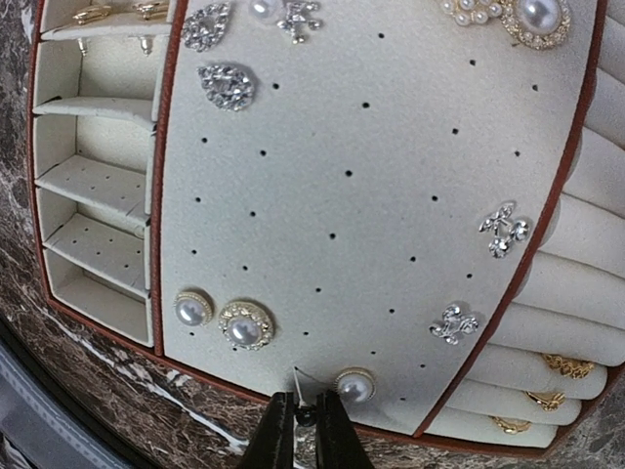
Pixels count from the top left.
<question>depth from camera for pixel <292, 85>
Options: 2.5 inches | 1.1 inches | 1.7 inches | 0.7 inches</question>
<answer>2.5 inches</answer>
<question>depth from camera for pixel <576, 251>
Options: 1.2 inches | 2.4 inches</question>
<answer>2.4 inches</answer>
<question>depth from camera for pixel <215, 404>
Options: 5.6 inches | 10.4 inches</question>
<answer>5.6 inches</answer>
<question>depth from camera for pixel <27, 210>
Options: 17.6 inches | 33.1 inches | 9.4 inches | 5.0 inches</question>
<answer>5.0 inches</answer>
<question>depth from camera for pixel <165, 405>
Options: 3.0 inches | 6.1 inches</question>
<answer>6.1 inches</answer>
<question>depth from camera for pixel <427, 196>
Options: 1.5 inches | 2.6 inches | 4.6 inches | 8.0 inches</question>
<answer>2.6 inches</answer>
